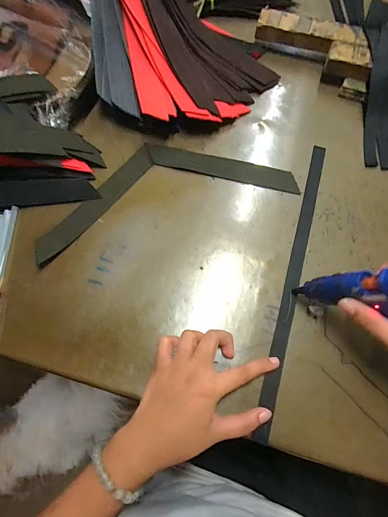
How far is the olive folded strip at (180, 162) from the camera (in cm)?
39.1
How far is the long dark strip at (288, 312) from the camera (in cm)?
35.9
